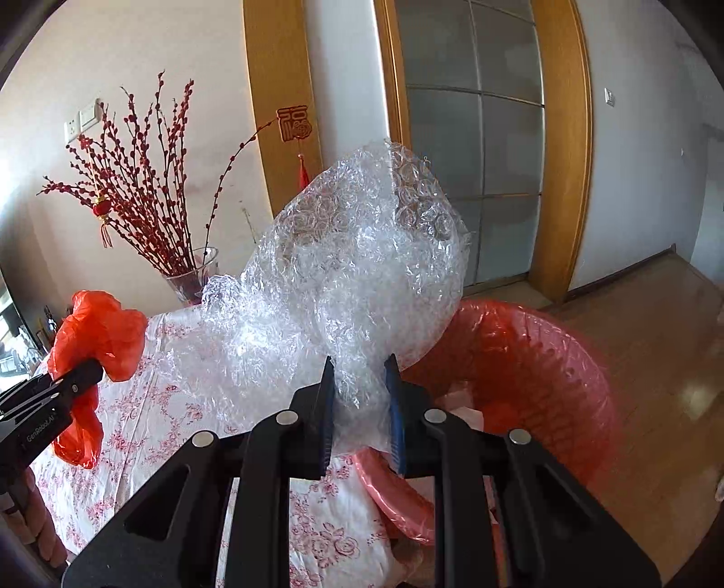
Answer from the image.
1. Are the camera and the spot at pixel (245, 399) separated by more than 30 centimeters? Answer in JSON.
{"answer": false}
2. Using depth, how far is the spot at pixel (245, 399) from the spot at pixel (474, 253)? Give it in cm. Roughly is fine. Answer in JSON.
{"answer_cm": 143}
3. How far off is the spot at pixel (128, 232) from the spot at pixel (201, 240)? Give it in cm. Roughly is fine. Answer in JSON.
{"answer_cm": 33}
4. Which of the two, the spot at pixel (307, 513) or the spot at pixel (474, 253), is further from the camera? Answer in JSON.
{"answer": "spot at pixel (474, 253)"}
5. Tell me which of the spot at pixel (484, 192) and the spot at pixel (207, 125) sits nearer to the lens. Answer in JSON.
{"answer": "spot at pixel (207, 125)"}
